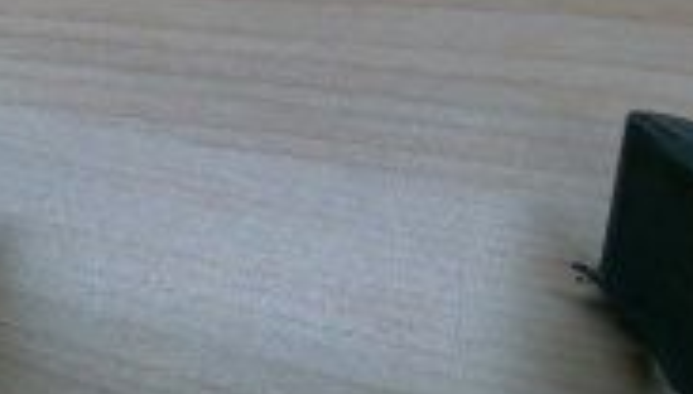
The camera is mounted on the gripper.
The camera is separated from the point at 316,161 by 11.0 cm.
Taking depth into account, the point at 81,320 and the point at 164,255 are 1.3 cm apart.
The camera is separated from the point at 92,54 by 11.1 cm.
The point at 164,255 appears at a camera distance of 10.2 cm.
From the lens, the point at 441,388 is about 10.1 cm away.
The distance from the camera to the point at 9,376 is 9.4 cm.
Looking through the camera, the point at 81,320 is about 9.8 cm away.
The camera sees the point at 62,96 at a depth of 10.8 cm.
